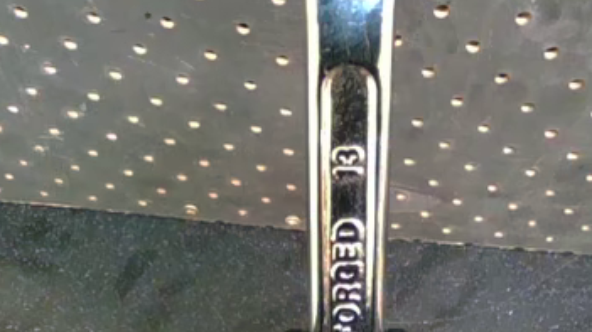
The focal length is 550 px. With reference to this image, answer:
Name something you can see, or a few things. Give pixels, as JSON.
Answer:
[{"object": "wrench shaft", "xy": [351, 113]}]

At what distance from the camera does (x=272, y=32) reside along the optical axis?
188mm

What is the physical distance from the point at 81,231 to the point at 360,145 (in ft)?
0.822

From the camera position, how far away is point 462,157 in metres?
0.228

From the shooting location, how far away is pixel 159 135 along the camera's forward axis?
0.244 meters

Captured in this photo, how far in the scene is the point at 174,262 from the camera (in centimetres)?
28.6

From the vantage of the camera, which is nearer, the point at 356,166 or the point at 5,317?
the point at 356,166

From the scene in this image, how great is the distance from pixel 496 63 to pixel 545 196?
87mm

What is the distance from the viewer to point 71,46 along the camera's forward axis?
8.16 inches

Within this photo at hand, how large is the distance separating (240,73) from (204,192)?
0.292 feet

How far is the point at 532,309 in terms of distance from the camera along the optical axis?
26.4cm

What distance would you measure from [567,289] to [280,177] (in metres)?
0.156

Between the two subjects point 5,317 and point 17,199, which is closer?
point 5,317

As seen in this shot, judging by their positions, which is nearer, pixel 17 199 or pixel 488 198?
pixel 488 198

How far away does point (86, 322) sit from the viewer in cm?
27.2

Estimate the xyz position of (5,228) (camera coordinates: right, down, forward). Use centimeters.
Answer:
(-15.4, 3.3, 30.1)

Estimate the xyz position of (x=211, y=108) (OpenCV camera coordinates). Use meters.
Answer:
(-0.034, -0.023, 0.224)

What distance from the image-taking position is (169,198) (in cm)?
28.4
